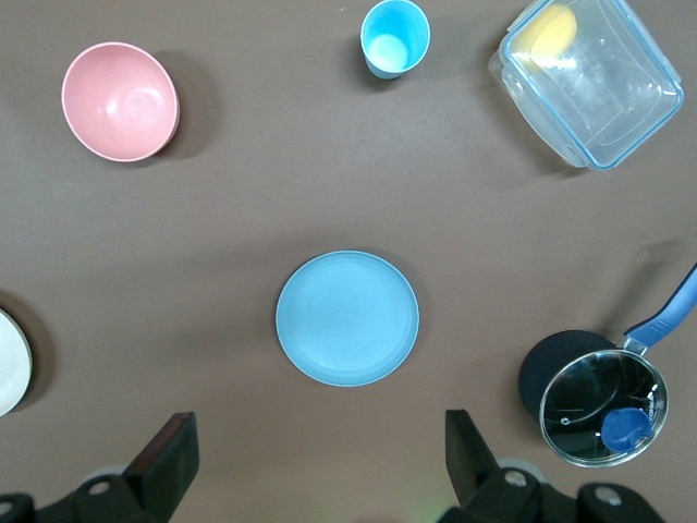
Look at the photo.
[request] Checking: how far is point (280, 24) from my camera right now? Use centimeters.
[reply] Approximately 53.2 centimeters.
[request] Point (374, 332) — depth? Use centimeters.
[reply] Roughly 61.4 centimeters.
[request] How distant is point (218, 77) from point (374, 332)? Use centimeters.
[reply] It's about 40.5 centimeters.
